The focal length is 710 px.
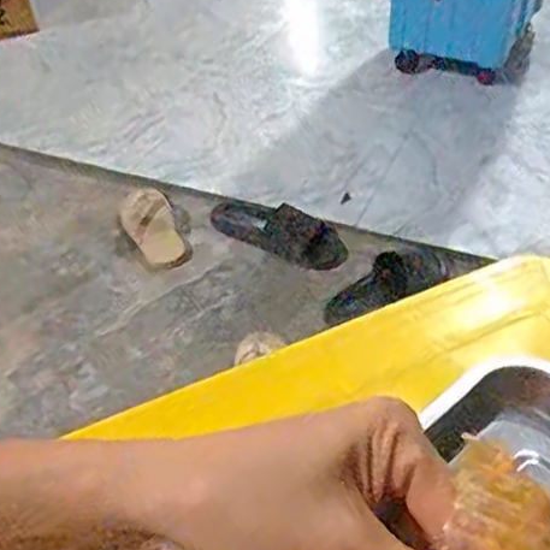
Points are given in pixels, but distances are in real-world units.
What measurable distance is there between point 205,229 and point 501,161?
2.231ft

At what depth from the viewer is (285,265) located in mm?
1343

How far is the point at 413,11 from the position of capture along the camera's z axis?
1.712 metres

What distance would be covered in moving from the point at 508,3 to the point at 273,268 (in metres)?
0.943

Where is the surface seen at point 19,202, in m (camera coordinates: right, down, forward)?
(-0.534, -0.151, 1.511)

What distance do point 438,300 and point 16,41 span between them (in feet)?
6.448

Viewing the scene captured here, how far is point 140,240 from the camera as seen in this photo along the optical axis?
1.428m

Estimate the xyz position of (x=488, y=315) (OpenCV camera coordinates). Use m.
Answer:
(0.150, 0.029, 0.498)

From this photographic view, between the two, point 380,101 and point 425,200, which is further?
point 380,101

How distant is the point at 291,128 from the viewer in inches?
66.44

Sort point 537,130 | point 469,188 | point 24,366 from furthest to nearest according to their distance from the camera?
point 537,130 > point 469,188 > point 24,366

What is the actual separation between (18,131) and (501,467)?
5.821 feet

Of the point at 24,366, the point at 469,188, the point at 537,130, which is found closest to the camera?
the point at 24,366

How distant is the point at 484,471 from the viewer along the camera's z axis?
8.29 inches

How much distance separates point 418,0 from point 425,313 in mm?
1392

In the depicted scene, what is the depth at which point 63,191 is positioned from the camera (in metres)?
1.512

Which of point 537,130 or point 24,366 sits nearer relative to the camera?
point 24,366

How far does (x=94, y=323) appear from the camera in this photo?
1256 mm

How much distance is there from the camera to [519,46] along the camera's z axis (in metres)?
1.819

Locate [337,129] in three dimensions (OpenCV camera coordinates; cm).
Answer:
(14.9, -34.6, 168.6)

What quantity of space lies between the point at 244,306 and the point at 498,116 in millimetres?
863

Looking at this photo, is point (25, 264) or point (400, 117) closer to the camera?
point (25, 264)

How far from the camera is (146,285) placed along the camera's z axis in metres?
1.325
